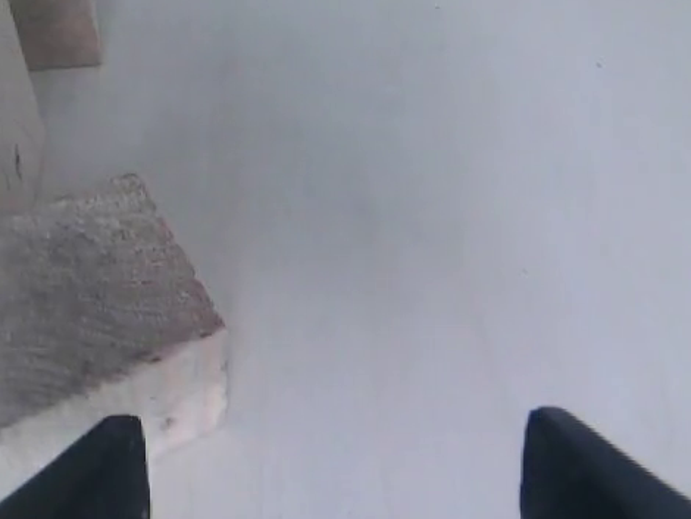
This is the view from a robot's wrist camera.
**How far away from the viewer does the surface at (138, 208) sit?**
roughly 171 mm

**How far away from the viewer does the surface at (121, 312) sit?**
roughly 154 mm

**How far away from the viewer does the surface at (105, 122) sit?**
roughly 253 mm

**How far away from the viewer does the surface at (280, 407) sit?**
roughly 200 mm

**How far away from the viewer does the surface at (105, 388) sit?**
roughly 146 mm

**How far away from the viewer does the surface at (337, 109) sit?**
roughly 274 mm

